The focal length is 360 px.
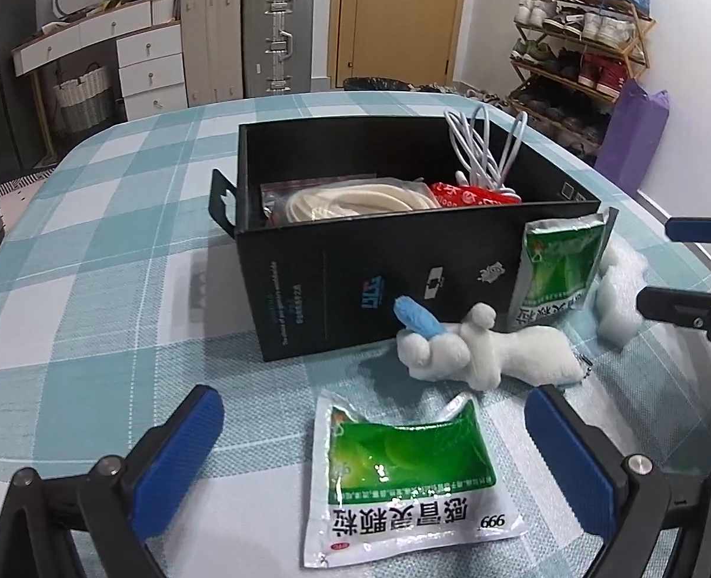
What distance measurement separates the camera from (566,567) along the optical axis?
0.307 feet

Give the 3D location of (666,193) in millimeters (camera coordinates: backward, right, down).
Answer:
(-1044, 1284, -392)

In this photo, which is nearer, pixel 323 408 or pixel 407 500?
pixel 407 500

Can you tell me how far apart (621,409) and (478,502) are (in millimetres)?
102

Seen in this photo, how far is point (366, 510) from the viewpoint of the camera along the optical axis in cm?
10.9

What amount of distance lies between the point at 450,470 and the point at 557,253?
0.361ft

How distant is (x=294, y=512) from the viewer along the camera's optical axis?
0.116 m

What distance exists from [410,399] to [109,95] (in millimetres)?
2100

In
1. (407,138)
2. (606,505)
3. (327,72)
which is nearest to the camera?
(606,505)

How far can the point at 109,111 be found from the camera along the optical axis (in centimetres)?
142.3

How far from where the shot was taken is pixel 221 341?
0.565 ft

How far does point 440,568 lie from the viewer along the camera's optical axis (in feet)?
0.330

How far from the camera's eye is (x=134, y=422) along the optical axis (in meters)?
0.135

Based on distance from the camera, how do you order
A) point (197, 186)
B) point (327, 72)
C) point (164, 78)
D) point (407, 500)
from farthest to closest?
point (327, 72), point (164, 78), point (197, 186), point (407, 500)

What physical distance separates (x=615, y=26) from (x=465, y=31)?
1.468 m

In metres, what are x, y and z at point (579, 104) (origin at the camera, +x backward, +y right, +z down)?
(-1.251, 1.007, -0.840)

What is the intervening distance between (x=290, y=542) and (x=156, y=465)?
0.069 m

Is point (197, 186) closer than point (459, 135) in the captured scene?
No

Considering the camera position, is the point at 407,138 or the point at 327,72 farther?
the point at 327,72

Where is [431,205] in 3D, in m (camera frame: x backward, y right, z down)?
(-0.180, 0.039, -0.043)

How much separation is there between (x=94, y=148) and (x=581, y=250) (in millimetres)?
544

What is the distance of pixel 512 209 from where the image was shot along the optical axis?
0.140 m

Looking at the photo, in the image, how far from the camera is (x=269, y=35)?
1391 mm
